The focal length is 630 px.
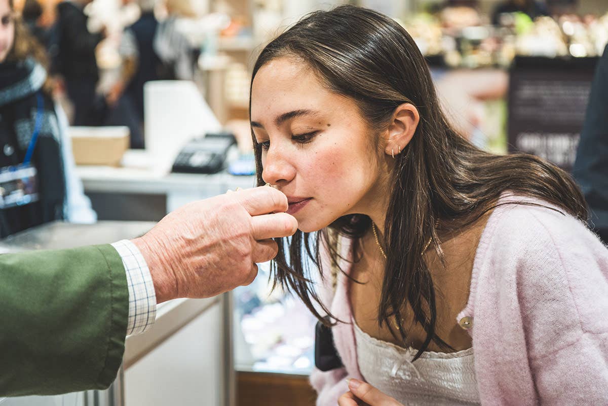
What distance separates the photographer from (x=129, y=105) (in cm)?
648

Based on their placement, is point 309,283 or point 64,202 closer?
point 309,283

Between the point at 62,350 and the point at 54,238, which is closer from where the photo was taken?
the point at 62,350

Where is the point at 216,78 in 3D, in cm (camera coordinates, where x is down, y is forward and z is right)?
(-147, 747, -104)

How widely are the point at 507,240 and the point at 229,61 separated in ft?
22.6

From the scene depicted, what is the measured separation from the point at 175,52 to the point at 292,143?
5838mm

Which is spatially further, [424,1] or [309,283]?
[424,1]

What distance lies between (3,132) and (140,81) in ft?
15.0

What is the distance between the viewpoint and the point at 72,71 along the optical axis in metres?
6.34

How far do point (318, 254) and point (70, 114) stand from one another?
6060 millimetres

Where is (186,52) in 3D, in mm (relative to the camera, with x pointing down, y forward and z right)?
(-1614, 6754, -1260)

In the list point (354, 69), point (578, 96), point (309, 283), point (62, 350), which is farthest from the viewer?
point (578, 96)

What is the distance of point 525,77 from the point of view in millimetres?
3934

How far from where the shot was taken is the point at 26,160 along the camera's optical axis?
243 centimetres

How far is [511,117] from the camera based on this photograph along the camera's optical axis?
3.96 meters

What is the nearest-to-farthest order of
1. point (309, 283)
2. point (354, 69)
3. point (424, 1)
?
point (354, 69) < point (309, 283) < point (424, 1)

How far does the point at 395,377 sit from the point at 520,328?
362mm

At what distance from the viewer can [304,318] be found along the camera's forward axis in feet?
8.94

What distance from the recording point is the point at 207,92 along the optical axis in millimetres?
7484

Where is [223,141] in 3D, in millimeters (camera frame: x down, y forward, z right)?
(-255, 2605, -335)

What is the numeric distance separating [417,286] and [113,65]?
6729mm

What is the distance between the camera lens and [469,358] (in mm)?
1269

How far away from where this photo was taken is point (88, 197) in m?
2.84
